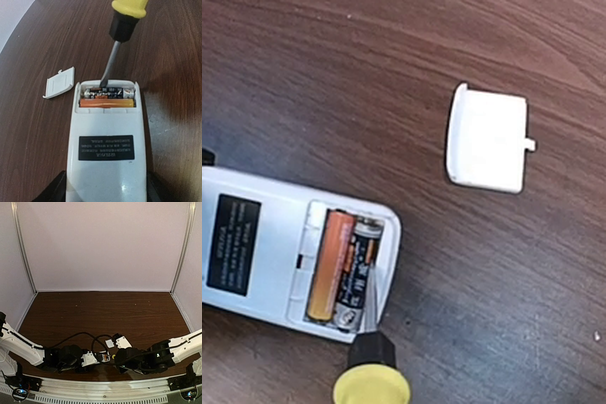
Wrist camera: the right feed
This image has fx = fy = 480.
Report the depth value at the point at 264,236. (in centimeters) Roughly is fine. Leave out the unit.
17
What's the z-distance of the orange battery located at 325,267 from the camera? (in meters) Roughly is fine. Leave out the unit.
0.17
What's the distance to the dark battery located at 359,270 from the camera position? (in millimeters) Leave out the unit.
176
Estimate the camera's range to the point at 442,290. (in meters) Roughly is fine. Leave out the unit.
0.19
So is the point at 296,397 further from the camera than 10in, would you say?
No
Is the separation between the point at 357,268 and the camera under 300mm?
Yes
